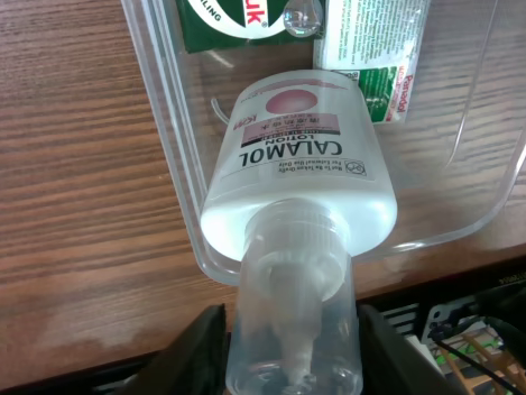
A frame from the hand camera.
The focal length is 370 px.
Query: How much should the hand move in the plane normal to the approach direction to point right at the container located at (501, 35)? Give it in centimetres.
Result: right: 12.7 cm and up: 6.2 cm
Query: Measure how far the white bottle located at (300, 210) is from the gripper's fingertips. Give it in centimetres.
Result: 3.0 cm
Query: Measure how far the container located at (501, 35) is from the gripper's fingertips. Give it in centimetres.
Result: 22.1 cm
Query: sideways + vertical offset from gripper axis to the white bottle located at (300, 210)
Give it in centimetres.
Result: right: 0.2 cm and up: 2.4 cm
